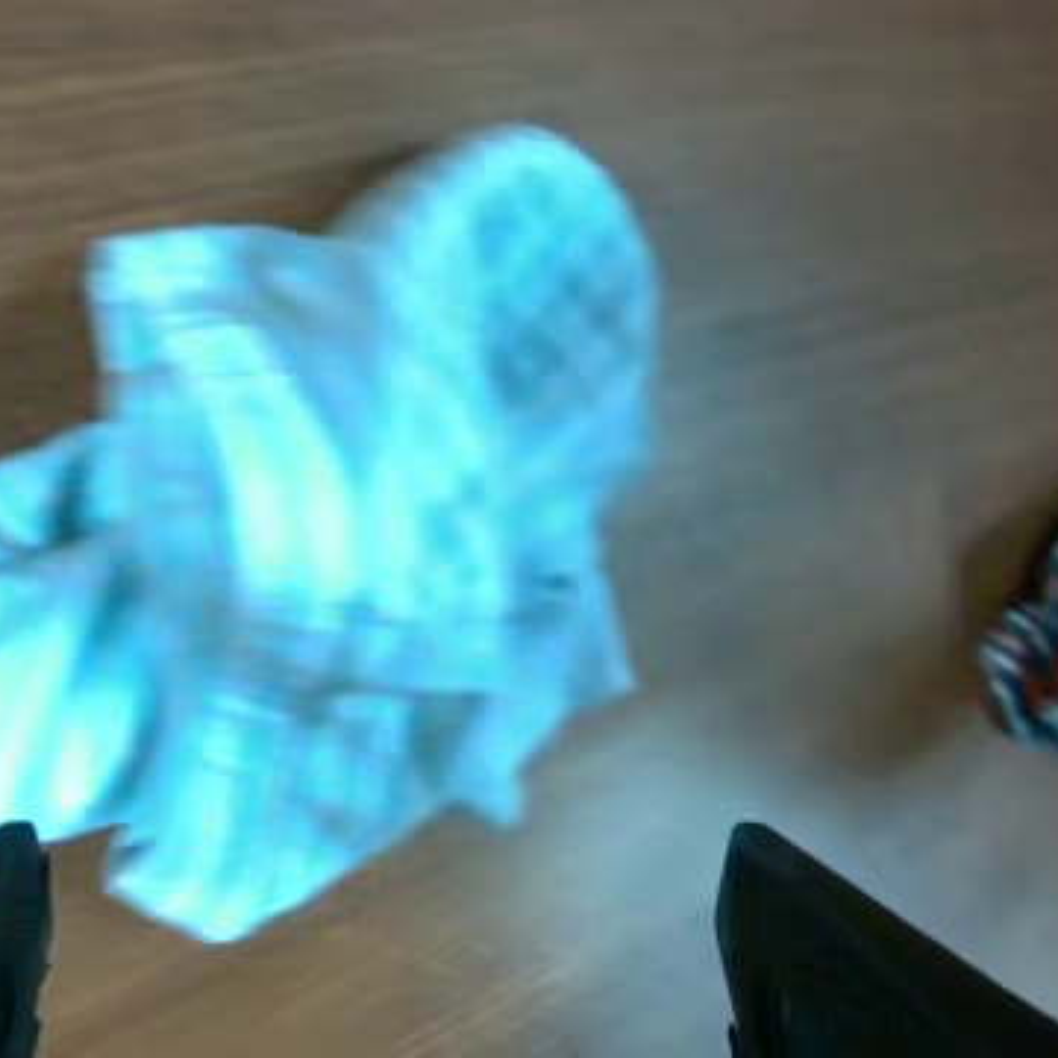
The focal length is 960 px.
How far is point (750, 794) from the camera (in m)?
0.278
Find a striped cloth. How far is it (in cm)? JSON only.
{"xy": [236, 633], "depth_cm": 16.1}
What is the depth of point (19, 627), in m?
0.165
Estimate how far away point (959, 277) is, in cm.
29.9
